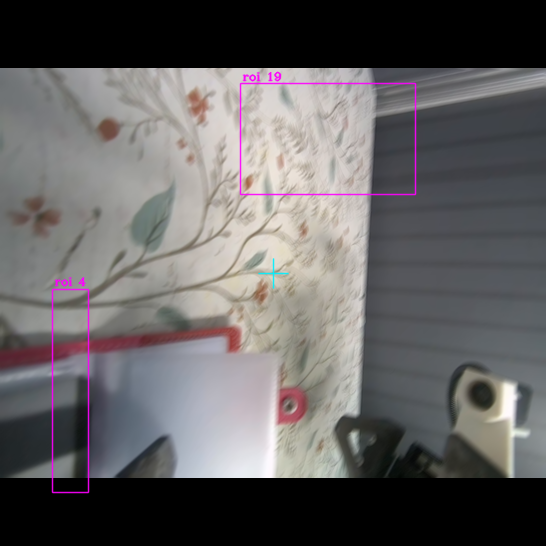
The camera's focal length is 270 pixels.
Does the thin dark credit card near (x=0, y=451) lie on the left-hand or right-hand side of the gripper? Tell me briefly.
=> From what I can see, left.
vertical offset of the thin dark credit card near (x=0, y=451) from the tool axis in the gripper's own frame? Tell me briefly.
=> Target offset 2.0 centimeters up.
